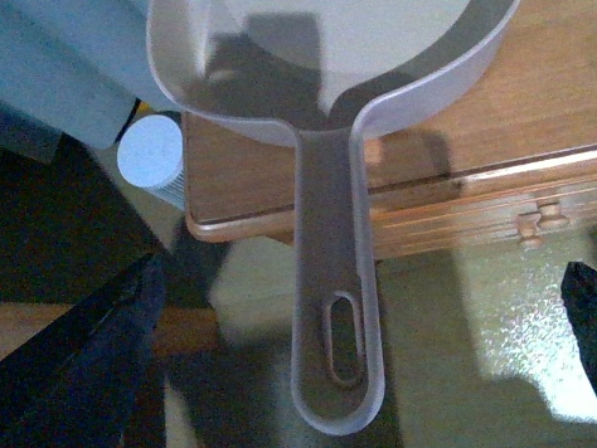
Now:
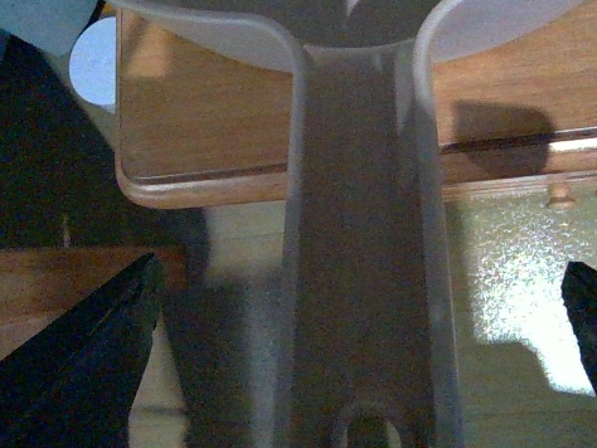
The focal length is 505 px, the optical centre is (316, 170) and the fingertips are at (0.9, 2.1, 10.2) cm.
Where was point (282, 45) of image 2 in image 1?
[288, 131]
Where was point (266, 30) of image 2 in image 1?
[276, 128]
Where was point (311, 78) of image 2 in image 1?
[300, 152]
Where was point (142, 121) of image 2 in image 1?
[203, 184]
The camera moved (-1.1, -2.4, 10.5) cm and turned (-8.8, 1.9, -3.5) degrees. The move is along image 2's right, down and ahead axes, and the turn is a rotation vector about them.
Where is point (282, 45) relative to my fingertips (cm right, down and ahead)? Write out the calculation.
Same point in image 1: (288, 131)
Lens distortion: small
Without the rotation = (288, 131) rotated by (8.8, -1.9, 3.5) degrees = (275, 49)
Shift in x = 275 - 282 = -7 px, too small to triangulate
Estimated depth ~ 13.2 cm
Right of the camera = (x - centre x) * depth / focal length = (282 - 316) * 13.2 / 505 = -0.9 cm
Down from the camera = (y - centre y) * depth / focal length = (45 - 170) * 13.2 / 505 = -3.3 cm
From the fingertips = (right, down, depth) - fingertips = (-0.9, -3.3, 13.2) - (0.9, 2.1, 10.2) = (-1.8, -5.4, 3.0) cm
Between the fingers? no
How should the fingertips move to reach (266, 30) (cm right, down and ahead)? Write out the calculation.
Same point in image 1: (276, 128)
Lens distortion: small, but the shift is too small to rely on once the turn is undone
Estimated depth ~ 12.0 cm
Right of the camera = (x - centre x) * depth / focal length = (266 - 316) * 12.0 / 505 = -1.2 cm
Down from the camera = (y - centre y) * depth / focal length = (30 - 170) * 12.0 / 505 = -3.3 cm
From the fingertips = (right, down, depth) - fingertips = (-1.2, -3.3, 12.0) - (0.9, 2.1, 10.2) = (-2.1, -5.4, 1.8) cm
Between the fingers? no
